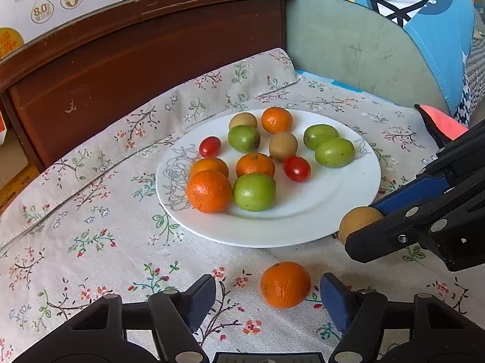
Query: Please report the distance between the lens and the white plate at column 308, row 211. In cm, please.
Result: Somewhere near 20.5 cm.
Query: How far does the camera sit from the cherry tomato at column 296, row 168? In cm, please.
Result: Maybe 22.1 cm.
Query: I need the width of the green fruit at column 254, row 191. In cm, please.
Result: About 3.1 cm across.
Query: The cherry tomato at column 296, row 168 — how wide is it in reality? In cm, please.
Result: Probably around 2.4 cm.
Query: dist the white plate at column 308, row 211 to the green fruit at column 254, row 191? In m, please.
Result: approx 0.045 m
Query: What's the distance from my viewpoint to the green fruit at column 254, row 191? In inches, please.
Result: The depth is 7.5 in.
